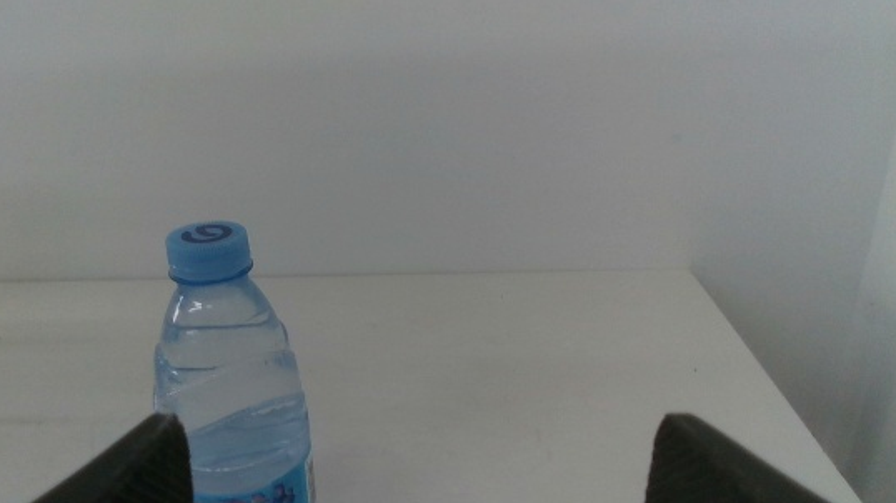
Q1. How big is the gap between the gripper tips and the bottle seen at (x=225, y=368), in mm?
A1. 197 millimetres

